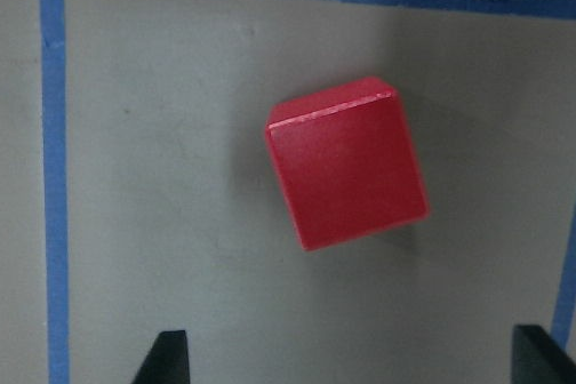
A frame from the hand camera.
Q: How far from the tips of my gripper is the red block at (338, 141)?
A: 6.2 centimetres.
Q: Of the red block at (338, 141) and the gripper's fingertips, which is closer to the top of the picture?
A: The red block at (338, 141).
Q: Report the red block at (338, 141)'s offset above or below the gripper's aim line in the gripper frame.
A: 5.8 centimetres up.
